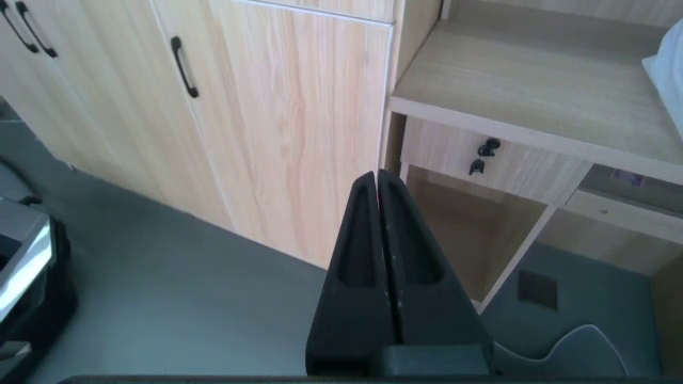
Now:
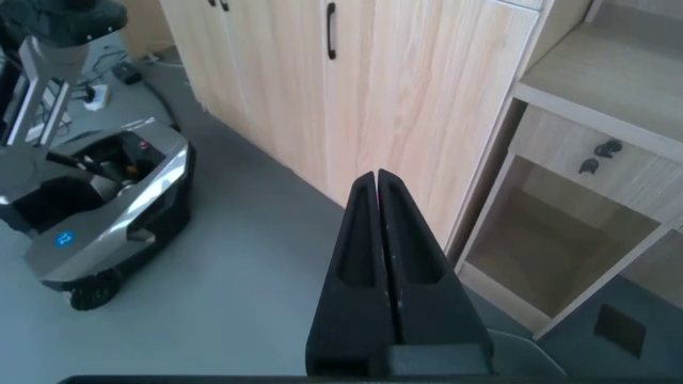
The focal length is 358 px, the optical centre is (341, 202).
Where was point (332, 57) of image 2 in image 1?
[194, 94]
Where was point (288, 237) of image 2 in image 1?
[203, 292]
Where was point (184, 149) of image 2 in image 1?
[46, 227]
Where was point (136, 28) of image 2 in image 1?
out of view
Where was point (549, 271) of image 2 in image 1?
[468, 255]
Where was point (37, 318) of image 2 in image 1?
out of view
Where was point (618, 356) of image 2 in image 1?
[541, 316]
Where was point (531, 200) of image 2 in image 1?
[438, 188]
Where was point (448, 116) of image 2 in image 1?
[334, 139]
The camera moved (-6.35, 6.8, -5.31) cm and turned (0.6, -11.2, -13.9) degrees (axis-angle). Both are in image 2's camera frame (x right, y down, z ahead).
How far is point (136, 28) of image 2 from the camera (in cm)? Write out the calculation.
Same point in image 1: out of view, so can't triangulate
Depth by eye ≈ 144.1 cm
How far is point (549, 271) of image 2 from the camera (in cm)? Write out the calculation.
Same point in image 1: (468, 255)
Lens distortion: small
Without the rotation = (468, 255) rotated by (-0.6, 11.2, 13.9) degrees = (534, 305)
Parallax in y = 305 − 271 = 34 px
Pixels from centre = 305 − 202 = 103 px
Depth = (focal length × move down − pixels from centre × move ahead) / parallax = (358 × 6.8 − 103 × (-5.31)) / 34 = (2434.4 − (-546.93)) / 34 = 2981.33 / 34 = 87.7 cm
